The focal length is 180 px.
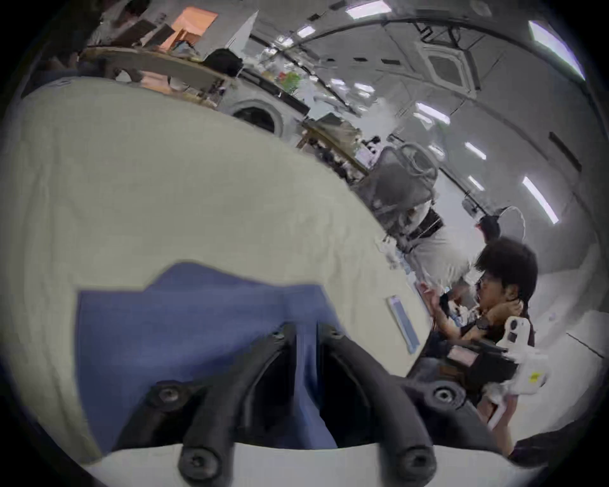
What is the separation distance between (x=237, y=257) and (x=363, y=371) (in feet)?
0.577

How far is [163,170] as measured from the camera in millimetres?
197

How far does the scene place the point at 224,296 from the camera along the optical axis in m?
0.152

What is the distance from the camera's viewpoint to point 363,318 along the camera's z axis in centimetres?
27.3

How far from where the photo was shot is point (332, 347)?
2.98 inches

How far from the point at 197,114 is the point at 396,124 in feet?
23.942

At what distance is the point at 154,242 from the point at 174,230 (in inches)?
1.13

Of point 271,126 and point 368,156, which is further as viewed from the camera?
point 368,156

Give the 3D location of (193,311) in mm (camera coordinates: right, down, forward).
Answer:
(-90, 55, 123)

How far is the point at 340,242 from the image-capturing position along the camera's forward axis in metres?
0.403

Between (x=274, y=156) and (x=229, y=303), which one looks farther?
(x=274, y=156)

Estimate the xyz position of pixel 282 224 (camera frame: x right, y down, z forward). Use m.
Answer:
(-0.038, -0.033, 0.305)

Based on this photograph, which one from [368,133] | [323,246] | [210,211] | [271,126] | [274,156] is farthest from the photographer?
[368,133]

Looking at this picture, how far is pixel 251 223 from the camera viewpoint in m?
0.254

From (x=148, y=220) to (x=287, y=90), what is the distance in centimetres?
125.9

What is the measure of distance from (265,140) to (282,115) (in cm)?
62.6

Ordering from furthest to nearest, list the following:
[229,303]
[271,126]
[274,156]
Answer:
[271,126], [274,156], [229,303]

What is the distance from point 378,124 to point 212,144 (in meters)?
6.965

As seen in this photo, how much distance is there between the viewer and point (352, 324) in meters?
0.247

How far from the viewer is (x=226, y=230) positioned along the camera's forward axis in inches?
8.38

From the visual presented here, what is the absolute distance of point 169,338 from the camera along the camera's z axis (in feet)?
0.309

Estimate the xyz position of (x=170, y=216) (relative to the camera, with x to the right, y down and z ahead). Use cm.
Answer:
(-15.2, -3.1, 16.7)

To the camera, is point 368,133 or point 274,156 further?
point 368,133
